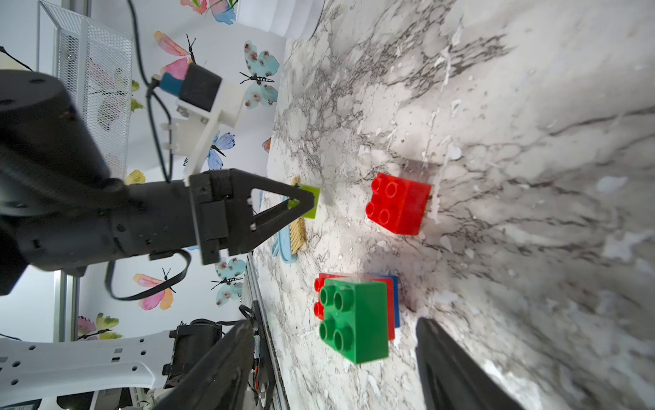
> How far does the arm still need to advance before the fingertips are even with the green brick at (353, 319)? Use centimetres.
1
